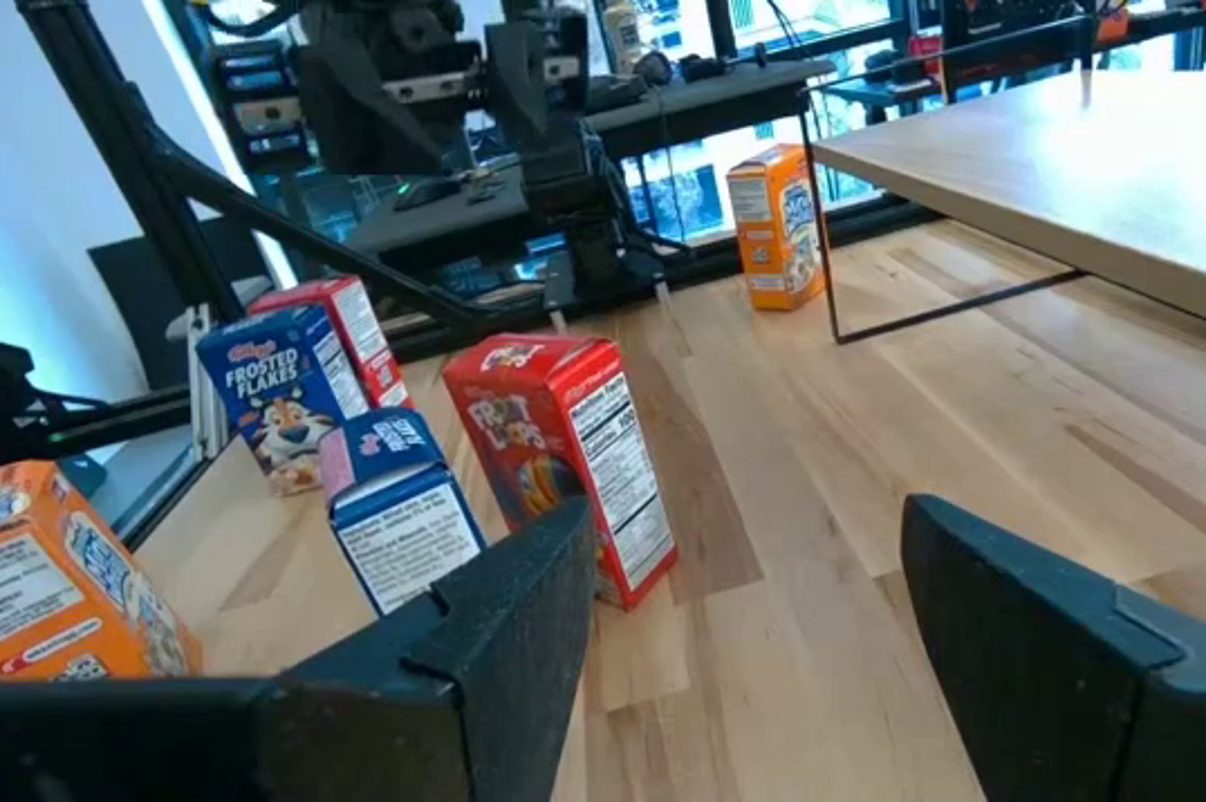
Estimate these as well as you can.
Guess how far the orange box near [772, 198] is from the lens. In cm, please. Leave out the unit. 58.1
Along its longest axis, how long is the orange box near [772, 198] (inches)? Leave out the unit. 5.0
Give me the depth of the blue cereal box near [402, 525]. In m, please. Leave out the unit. 0.236
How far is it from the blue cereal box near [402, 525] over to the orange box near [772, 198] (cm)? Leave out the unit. 43.1
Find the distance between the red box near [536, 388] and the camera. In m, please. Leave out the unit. 0.290
